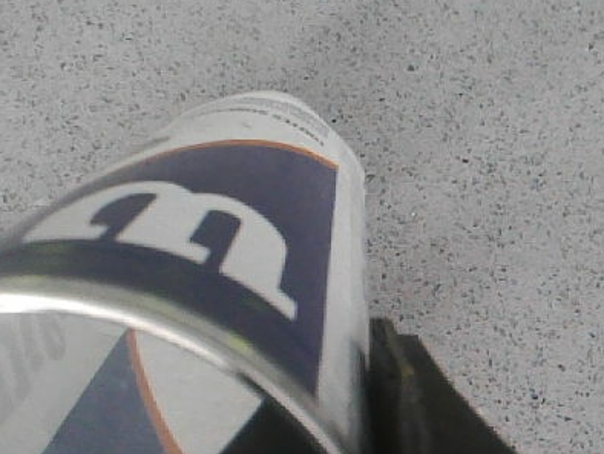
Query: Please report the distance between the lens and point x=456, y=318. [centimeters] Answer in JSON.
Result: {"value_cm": 32.0}
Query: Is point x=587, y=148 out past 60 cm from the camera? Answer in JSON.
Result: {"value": false}
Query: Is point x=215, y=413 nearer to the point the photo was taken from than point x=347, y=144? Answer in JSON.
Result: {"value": true}
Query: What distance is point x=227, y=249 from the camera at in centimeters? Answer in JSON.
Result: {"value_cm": 11.2}
